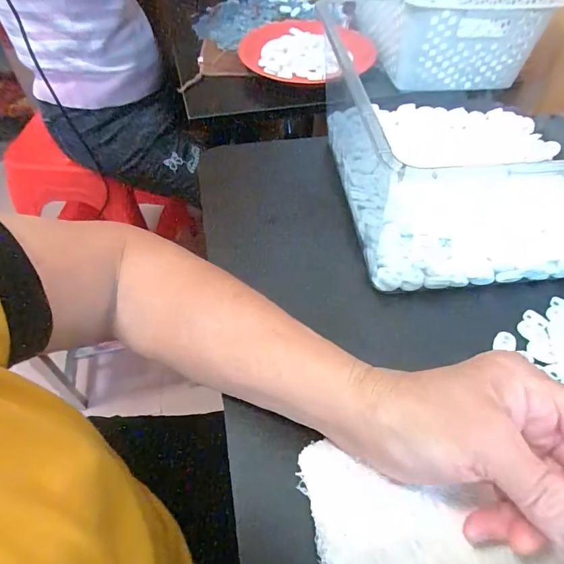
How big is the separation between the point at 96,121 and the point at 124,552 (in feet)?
2.495

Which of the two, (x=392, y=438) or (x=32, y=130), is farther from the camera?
(x=32, y=130)

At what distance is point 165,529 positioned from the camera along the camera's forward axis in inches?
12.14

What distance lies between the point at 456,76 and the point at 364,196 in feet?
0.971

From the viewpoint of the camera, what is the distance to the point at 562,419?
0.195 m

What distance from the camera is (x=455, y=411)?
7.76 inches

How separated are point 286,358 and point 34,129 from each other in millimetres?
1930

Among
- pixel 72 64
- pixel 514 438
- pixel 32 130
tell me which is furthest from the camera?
pixel 32 130

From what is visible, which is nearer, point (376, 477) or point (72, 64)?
point (376, 477)

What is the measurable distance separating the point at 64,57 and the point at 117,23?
10.9 centimetres

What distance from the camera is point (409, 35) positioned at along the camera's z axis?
1.761 feet

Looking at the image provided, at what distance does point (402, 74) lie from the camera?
1.911ft

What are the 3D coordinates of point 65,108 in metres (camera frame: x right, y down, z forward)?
(-0.396, -0.317, 0.756)

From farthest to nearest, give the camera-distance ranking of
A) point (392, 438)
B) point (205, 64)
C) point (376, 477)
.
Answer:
point (205, 64) → point (376, 477) → point (392, 438)

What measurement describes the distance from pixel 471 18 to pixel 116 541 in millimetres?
631

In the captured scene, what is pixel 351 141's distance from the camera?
0.457 m

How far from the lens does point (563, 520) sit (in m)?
0.174

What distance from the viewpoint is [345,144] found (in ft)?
1.508

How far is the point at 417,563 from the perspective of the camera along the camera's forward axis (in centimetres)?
22.2

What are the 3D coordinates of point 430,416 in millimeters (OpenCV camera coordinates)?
(72, 65, 200)

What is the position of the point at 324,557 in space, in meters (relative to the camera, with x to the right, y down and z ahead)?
(0.024, 0.153, 0.228)

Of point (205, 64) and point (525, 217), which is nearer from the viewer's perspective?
point (525, 217)

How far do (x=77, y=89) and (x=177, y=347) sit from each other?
678mm
